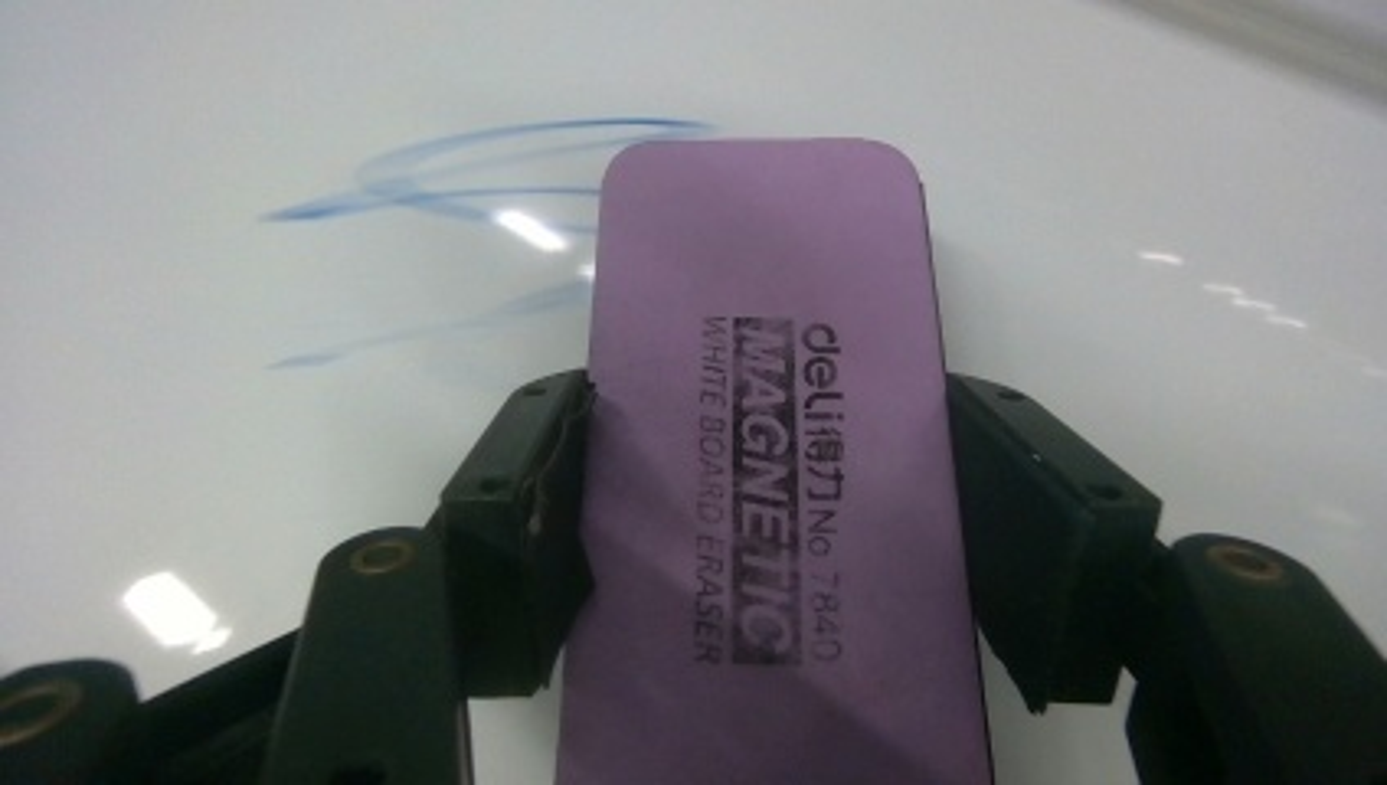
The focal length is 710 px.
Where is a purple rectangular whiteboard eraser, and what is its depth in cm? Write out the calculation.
Location: (773, 659)
Opposite edges: (587, 462), (950, 462)
Span in the image = 950 − 587 = 363 px
Actual span ≈ 4.4 cm
Depth = focal length × actual span ÷ span in the image = 710 × 4.4 ÷ 363 = 8.6 cm
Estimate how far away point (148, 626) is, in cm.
11.7
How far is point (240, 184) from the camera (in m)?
0.15
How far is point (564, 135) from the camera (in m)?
0.15
